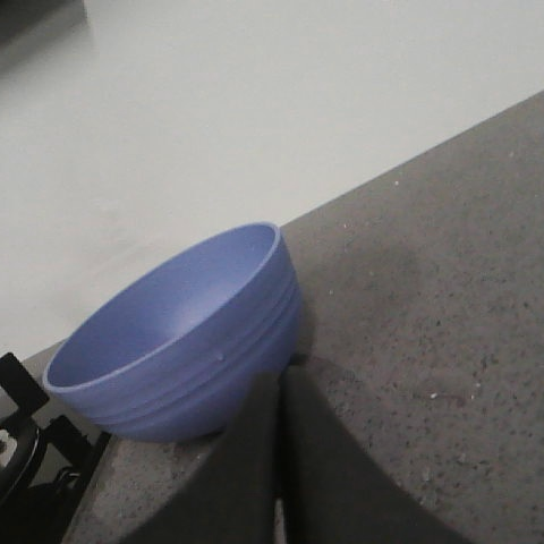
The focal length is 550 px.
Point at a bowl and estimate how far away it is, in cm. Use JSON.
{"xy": [159, 367], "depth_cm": 23.8}
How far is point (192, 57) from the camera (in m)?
0.520
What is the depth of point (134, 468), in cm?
31.4
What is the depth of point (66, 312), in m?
0.628
